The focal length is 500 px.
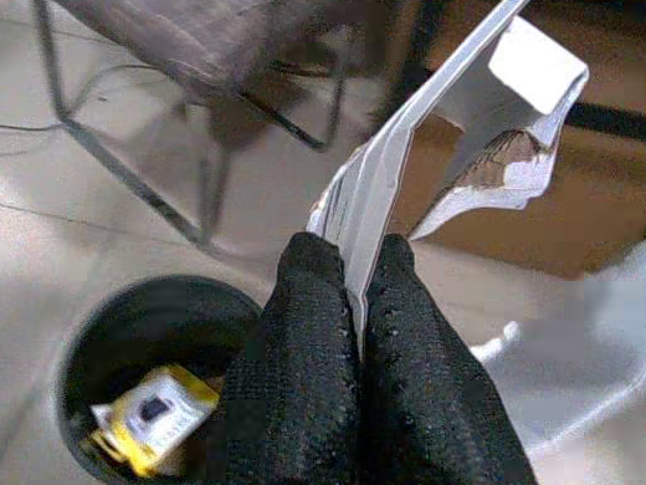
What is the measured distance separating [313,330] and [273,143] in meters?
1.02

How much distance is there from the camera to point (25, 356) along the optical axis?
2.501 feet

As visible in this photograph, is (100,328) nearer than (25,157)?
Yes

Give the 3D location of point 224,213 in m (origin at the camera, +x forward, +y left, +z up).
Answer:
(0.942, 0.187, 0.055)

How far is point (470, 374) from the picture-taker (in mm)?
63

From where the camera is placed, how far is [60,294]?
32.28 inches

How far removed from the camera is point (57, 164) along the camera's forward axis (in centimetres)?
94.4

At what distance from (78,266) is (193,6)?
480mm

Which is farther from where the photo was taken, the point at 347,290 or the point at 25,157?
the point at 25,157

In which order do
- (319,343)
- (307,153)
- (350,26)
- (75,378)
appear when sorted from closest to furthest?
(319,343)
(75,378)
(350,26)
(307,153)

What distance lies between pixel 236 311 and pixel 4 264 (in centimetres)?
48.4

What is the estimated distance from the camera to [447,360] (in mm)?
64

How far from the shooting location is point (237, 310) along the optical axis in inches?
24.01

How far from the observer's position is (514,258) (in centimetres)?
95.9

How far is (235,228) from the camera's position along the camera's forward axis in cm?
92.7

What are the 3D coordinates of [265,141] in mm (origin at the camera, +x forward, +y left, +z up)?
(1052, 123, 214)

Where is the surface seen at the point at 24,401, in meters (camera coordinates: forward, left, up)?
(0.726, 0.433, -0.229)

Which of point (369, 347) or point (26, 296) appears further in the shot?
point (26, 296)

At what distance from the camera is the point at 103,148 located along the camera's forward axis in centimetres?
97.5

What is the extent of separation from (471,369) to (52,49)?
3.235 feet

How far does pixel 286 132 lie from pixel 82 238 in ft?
1.51

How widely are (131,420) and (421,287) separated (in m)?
0.63

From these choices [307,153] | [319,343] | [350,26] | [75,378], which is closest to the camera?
[319,343]
